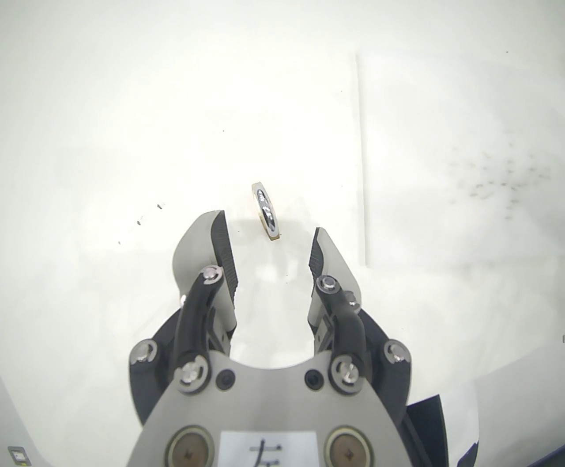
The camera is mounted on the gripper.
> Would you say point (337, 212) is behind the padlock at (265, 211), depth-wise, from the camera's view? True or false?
true
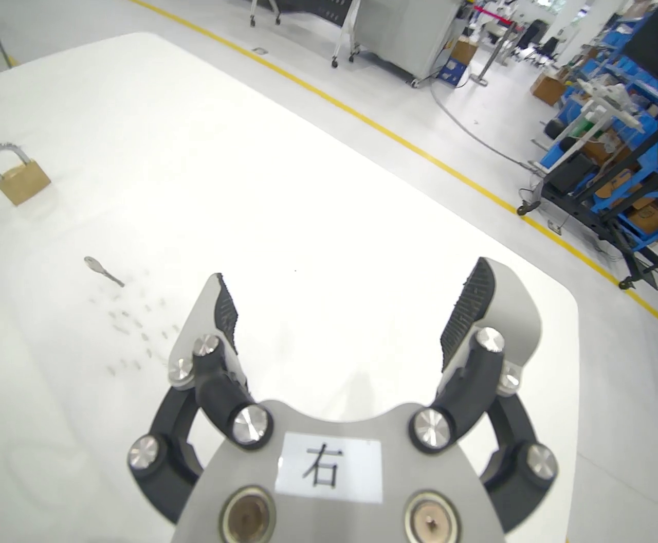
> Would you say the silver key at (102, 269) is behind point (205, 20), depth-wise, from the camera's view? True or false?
false
